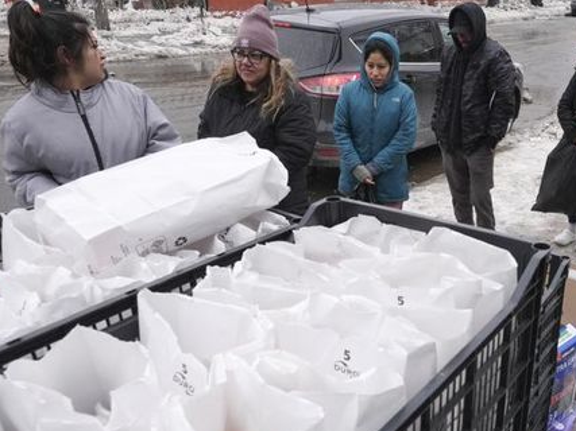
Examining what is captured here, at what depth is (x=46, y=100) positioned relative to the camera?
2.51m

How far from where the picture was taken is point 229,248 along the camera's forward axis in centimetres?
168

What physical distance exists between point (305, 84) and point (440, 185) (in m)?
1.73

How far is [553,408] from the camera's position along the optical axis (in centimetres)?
213

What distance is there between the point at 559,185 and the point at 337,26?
8.46 feet

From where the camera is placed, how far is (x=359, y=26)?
18.9 feet

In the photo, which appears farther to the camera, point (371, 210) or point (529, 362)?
point (371, 210)

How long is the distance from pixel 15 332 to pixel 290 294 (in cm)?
56

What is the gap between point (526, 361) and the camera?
1.26m

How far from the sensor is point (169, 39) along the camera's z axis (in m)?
16.9

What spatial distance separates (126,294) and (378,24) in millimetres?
5305

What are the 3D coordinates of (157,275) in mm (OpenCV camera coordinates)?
(-316, 153, 1520)

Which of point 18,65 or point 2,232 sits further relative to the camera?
point 18,65

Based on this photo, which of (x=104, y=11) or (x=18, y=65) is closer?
(x=18, y=65)

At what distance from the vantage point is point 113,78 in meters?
2.80

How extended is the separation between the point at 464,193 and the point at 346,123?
1.24 m

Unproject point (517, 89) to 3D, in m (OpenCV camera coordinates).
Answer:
(1.71, -0.94, 4.20)

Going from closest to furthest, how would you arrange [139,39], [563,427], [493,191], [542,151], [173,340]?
[173,340] → [563,427] → [493,191] → [542,151] → [139,39]

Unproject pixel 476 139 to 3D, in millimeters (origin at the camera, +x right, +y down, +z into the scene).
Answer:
(1375, -553, 4123)

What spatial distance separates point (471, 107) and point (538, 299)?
3105 mm

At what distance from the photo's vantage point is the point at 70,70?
2469mm

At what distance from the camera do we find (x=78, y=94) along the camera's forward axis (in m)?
2.51

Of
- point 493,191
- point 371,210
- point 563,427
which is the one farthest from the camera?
point 493,191
